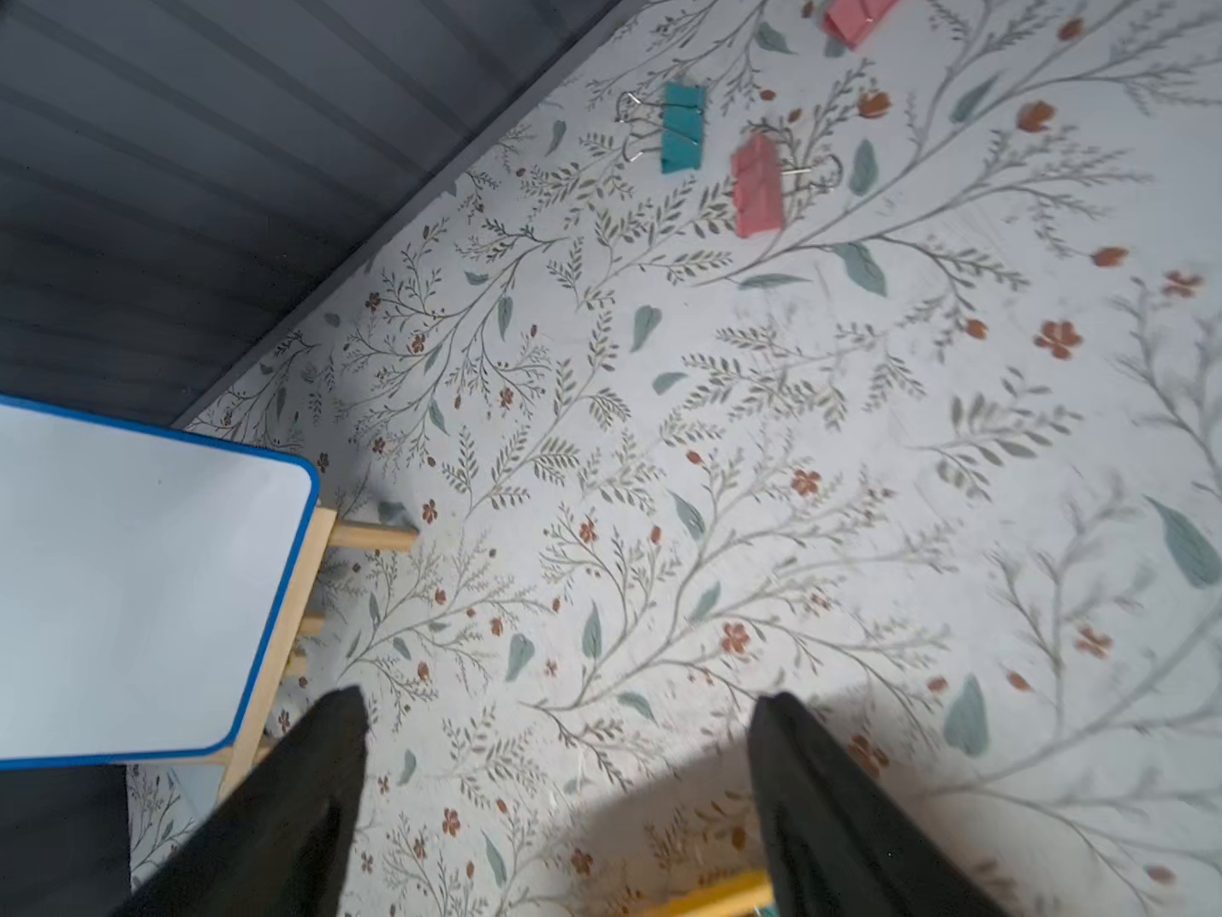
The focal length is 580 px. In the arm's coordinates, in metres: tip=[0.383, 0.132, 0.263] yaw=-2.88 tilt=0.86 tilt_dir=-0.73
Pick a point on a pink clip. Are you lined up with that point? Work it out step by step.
Pink clip: at (758, 187)
Going straight down, the gripper lands at: (821, 595)
Gap right in the picture ≈ -0.016 m
Gap up in the picture ≈ 0.216 m
Picture right, in the arm's axes = (cos(yaw), sin(yaw)) = (cos(-2.88), sin(-2.88)) = (-0.966, -0.259)
Picture up, in the arm's axes = (-sin(yaw), cos(yaw)) = (0.259, -0.966)
Move = gap right * picture right + gap up * picture up = -0.016 * (-0.966, -0.259) + 0.216 * (0.259, -0.966) = (0.071, -0.205) m
Goal = tip + move = (0.383, 0.132) + (0.071, -0.205) = (0.454, -0.073) m
Distance to move = sqrt(0.071^2 + (-0.205)^2) = 0.217 m
Lined up (within 0.02 m)? 0.217 >= 0.02, so no
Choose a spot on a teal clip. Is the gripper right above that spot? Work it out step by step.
Teal clip: at (683, 127)
Going straight down, the gripper lands at: (821, 595)
Gap right in the picture ≈ -0.058 m
Gap up in the picture ≈ 0.266 m
Picture right, in the arm's axes = (cos(yaw), sin(yaw)) = (cos(-2.88), sin(-2.88)) = (-0.966, -0.259)
Picture up, in the arm's axes = (-sin(yaw), cos(yaw)) = (0.259, -0.966)
Move = gap right * picture right + gap up * picture up = -0.058 * (-0.966, -0.259) + 0.266 * (0.259, -0.966) = (0.125, -0.242) m
Goal = tip + move = (0.383, 0.132) + (0.125, -0.242) = (0.508, -0.110) m
Distance to move = sqrt(0.125^2 + (-0.242)^2) = 0.272 m
Lined up (within 0.02 m)? 0.272 >= 0.02, so no
